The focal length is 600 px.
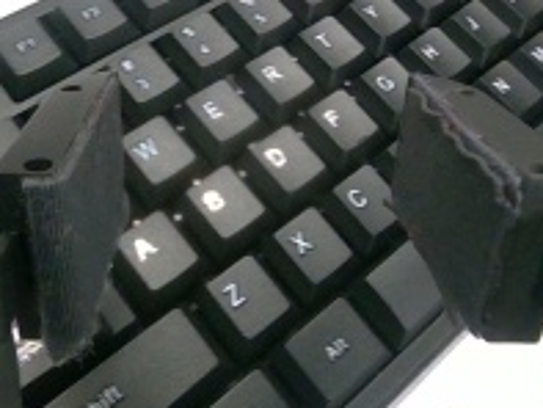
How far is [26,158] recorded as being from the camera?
7.8cm

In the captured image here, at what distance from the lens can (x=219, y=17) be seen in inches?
6.19

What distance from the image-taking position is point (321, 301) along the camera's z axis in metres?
0.13

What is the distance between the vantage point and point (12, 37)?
0.449 feet

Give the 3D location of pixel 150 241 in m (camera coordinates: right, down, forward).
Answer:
(-0.026, 0.008, 0.125)

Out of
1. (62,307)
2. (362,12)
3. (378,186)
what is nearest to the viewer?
(62,307)

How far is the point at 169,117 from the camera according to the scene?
0.466ft

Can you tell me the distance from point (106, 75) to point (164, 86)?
37 mm

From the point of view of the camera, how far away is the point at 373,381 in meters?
0.13

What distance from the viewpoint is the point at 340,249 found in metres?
0.13

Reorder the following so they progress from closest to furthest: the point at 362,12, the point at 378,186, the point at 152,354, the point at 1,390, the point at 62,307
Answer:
the point at 1,390, the point at 62,307, the point at 152,354, the point at 378,186, the point at 362,12

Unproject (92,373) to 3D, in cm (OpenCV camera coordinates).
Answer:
(-3.4, 3.2, 11.3)

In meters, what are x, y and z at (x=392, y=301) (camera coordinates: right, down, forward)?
(0.026, 0.021, 0.133)

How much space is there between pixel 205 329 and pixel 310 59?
0.07 metres

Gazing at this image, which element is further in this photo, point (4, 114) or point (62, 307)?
point (4, 114)

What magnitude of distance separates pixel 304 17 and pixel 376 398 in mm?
98

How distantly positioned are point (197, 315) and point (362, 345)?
0.04 meters

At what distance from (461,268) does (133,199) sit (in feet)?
0.24

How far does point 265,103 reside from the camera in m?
0.15

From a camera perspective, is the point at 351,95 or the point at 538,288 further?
the point at 351,95

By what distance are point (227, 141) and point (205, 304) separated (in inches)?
1.50

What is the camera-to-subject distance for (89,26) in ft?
0.47

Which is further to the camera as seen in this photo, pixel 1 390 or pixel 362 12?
pixel 362 12
